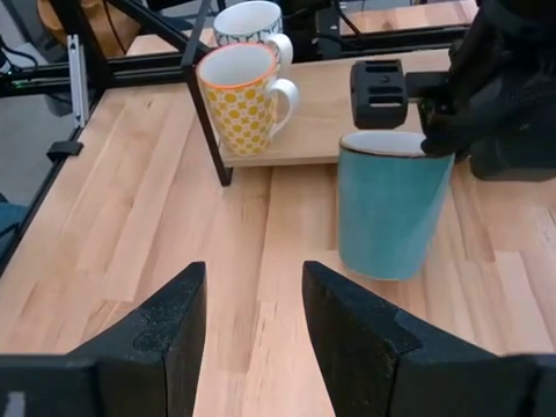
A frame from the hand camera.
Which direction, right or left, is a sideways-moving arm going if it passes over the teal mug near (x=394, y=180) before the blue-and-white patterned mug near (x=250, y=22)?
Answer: Left.
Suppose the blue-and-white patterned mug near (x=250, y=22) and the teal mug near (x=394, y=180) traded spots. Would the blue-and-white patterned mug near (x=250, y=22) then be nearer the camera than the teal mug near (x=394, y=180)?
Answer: Yes.
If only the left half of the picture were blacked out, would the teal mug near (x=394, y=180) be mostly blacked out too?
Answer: No.
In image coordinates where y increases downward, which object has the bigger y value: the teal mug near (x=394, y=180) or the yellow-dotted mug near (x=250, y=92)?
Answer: The teal mug.
